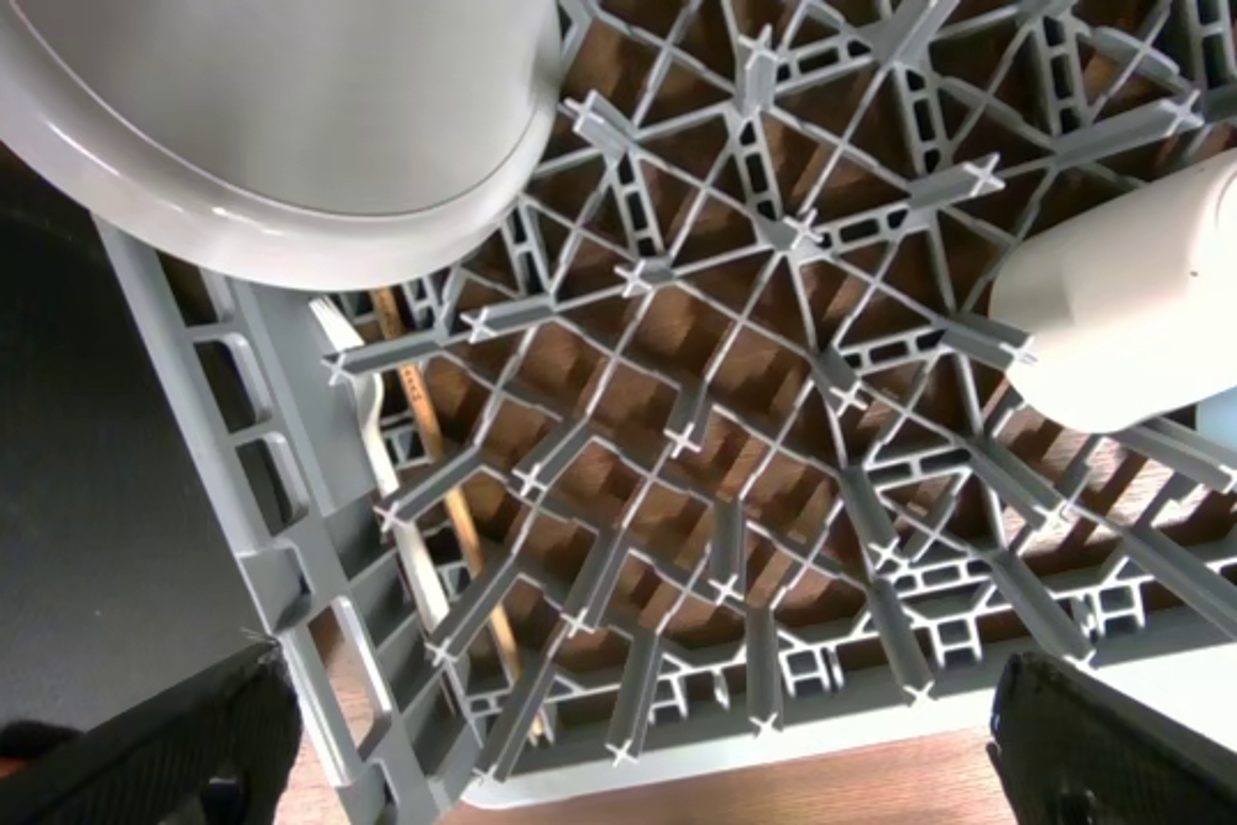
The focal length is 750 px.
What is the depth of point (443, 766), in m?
0.334
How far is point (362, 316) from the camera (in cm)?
32.7
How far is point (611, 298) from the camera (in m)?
0.320
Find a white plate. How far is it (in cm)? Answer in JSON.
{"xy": [266, 116], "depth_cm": 19.2}
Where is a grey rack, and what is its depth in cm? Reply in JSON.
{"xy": [266, 531], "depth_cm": 27.1}
